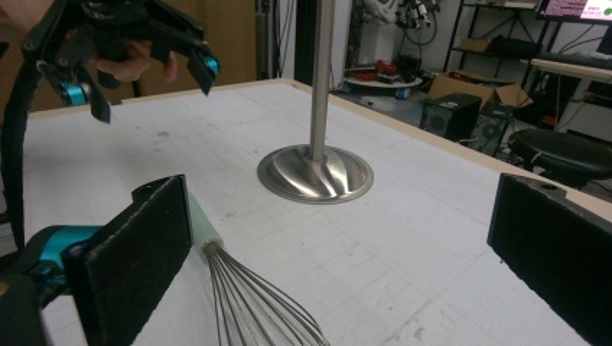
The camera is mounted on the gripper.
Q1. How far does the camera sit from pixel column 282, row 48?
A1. Roughly 188.7cm.

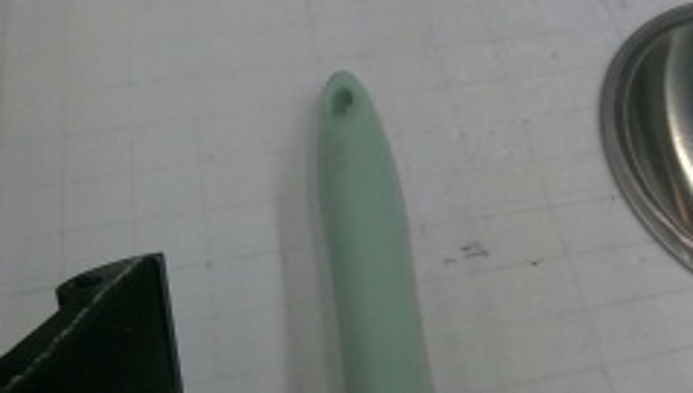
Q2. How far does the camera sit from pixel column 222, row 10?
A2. Roughly 26.7cm.

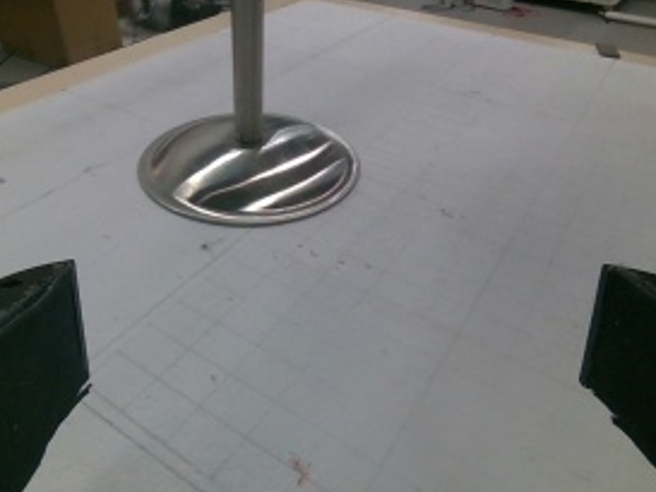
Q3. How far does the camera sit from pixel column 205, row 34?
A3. Roughly 57.0cm.

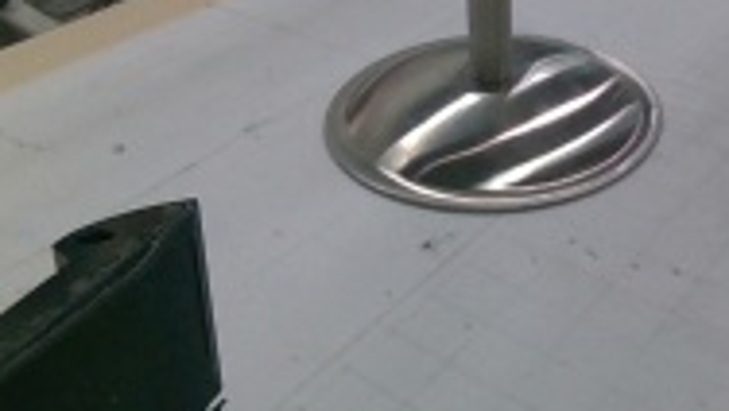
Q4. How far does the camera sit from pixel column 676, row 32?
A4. Roughly 41.8cm.

